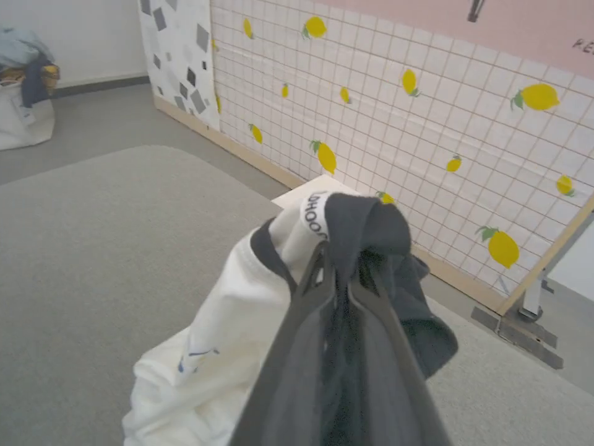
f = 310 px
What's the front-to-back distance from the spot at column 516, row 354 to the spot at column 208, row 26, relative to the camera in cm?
around 76.0 cm
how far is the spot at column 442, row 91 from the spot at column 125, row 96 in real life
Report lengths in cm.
around 173.6 cm
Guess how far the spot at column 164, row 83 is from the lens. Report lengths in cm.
around 148.3 cm
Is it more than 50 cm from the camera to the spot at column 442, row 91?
yes
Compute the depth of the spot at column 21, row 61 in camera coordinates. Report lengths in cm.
around 116.5 cm
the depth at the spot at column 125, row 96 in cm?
around 176.5 cm
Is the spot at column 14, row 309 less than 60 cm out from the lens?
yes
